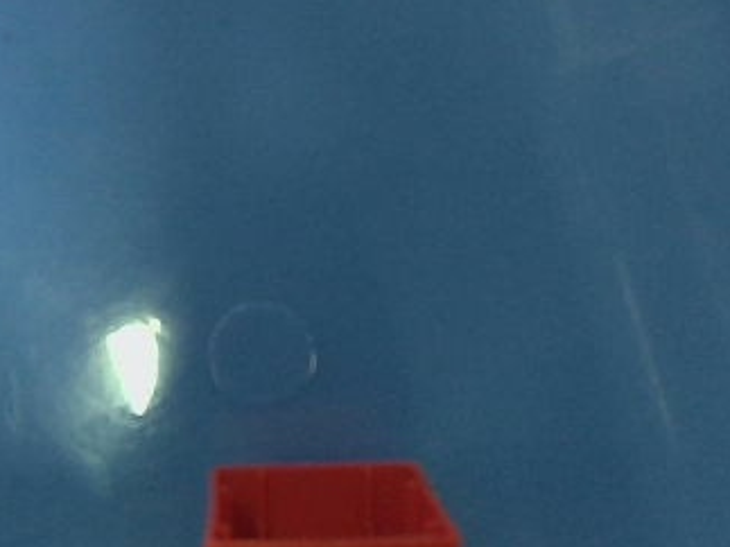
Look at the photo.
Input: How far off is the spot at pixel 145,288 from the spot at pixel 98,258? [mm]
Output: About 8 mm apart.
Input: How far off is the spot at pixel 459,177 from the spot at pixel 193,231? [mm]
Output: About 40 mm apart.
Input: How far off is the spot at pixel 728,32 from the spot at pixel 118,448? [mm]
Output: About 109 mm apart.
Input: Estimate depth: the spot at pixel 193,231. [mm]
Output: Somewhere near 153 mm.
Input: So how far away from us is the spot at pixel 118,448 in this picture? [mm]
Output: I'd say 154 mm.
Input: What's the distance from my viewpoint to the spot at pixel 145,288? [mm]
Output: 152 mm, roughly.
Input: the depth at the spot at pixel 337,188? [mm]
Output: Somewhere near 155 mm.
Input: Guess how far the spot at pixel 459,177 is from the lens. [mm]
Output: Depth: 157 mm.
